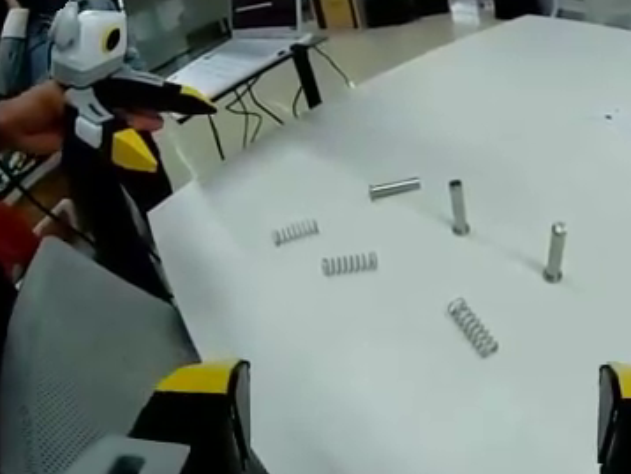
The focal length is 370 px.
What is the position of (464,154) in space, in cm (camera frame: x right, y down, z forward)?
(18.2, -10.3, 42.8)

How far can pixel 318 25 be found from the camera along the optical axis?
16.670 feet

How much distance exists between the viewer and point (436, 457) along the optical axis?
0.203 meters

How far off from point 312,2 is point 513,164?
574.1 centimetres

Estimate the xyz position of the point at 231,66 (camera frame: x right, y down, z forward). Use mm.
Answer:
(-158, -283, 586)

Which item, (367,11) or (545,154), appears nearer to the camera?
(545,154)

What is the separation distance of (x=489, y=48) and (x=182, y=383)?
87.7cm

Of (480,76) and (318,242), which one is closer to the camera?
(318,242)

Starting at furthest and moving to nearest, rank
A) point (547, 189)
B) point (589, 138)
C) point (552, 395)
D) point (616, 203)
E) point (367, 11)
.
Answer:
point (367, 11) > point (589, 138) > point (547, 189) > point (616, 203) > point (552, 395)

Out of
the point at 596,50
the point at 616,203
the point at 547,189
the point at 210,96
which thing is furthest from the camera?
the point at 596,50

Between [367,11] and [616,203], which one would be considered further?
[367,11]

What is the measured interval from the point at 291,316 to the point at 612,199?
33.8 cm

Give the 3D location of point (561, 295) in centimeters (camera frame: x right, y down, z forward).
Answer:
(19.0, 5.1, 24.6)

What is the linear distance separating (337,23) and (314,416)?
5545 mm

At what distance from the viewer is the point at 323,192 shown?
466mm

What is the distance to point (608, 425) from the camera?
0.229 ft

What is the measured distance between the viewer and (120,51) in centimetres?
31.0

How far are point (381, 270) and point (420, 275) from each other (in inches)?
1.48

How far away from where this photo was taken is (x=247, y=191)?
53.4cm

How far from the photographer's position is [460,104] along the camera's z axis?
20.91 inches

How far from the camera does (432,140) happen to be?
1.559 ft

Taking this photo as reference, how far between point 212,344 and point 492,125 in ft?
1.455

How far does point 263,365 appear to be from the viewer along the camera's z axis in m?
0.307
